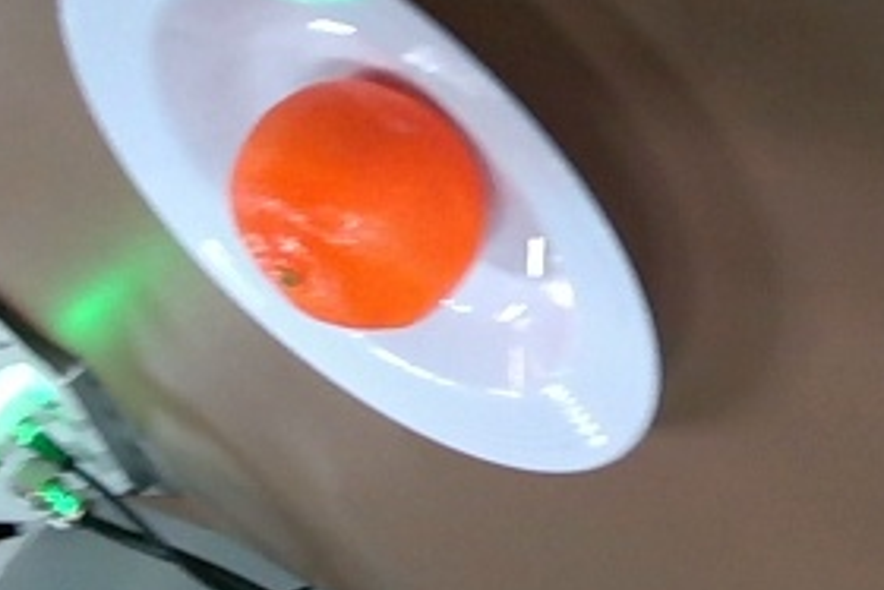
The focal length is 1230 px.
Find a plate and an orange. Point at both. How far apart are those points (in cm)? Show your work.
Plate: at (206, 7), depth: about 35.0 cm
Orange: at (358, 187), depth: about 32.6 cm
Offset in the image plane: about 7.1 cm
Depth offset = 35.0 - 32.6 = 2.4 cm
Total distance = sqrt(offset in the image plane^2 + depth offset^2) = sqrt(7.1^2 + 2.4^2) = 7.5 cm
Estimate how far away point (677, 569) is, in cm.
48.5
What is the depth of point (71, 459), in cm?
79.8
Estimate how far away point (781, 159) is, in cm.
29.6
